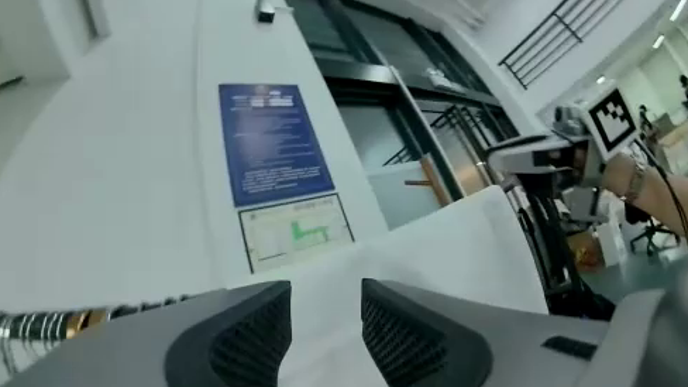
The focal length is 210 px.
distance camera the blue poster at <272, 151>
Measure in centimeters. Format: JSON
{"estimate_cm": 62.9}
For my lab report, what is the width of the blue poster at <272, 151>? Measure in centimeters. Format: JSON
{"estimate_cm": 28.5}
